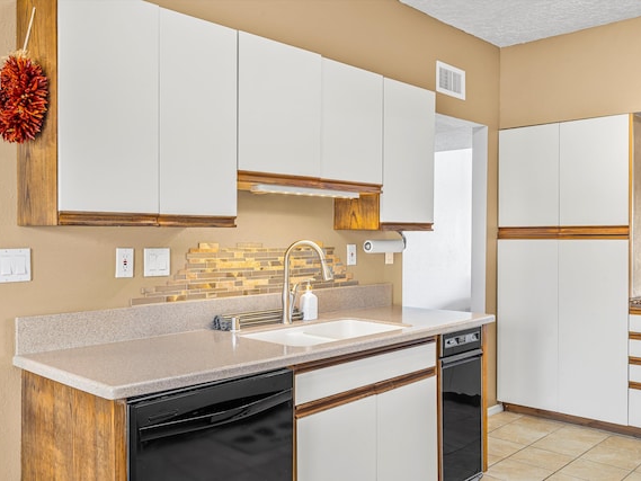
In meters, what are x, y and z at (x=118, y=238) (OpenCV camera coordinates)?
(-0.80, -0.01, 2.44)

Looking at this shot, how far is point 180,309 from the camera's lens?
260cm

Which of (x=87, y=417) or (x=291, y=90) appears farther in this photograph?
(x=291, y=90)

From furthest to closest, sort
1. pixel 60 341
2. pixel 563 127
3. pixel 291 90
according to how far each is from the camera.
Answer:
1. pixel 563 127
2. pixel 291 90
3. pixel 60 341

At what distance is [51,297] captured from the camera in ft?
7.40

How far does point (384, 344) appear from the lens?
8.48ft

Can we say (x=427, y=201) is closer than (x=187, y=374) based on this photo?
No

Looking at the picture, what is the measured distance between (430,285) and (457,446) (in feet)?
17.1

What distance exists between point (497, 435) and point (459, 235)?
15.9 feet

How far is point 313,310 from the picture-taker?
301 centimetres

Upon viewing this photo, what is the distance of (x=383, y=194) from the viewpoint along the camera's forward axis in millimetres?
3185

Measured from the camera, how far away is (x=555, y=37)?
4.36 metres

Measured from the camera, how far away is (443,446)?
2.99 m

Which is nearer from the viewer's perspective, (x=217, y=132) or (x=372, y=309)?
(x=217, y=132)

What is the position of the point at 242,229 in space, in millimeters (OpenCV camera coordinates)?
(-366, -53, 2891)

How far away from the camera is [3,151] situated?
2148 millimetres

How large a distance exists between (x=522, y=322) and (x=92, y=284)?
3.14 metres

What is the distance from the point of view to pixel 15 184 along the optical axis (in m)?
2.17

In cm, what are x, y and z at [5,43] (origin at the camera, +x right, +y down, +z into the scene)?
(-110, -68, 215)

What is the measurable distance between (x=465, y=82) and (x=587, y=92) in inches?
33.0

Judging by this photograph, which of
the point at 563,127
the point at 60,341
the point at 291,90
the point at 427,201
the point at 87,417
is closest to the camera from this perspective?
the point at 87,417

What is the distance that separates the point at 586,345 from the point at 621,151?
1.31 meters

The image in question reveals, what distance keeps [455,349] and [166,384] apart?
170 centimetres
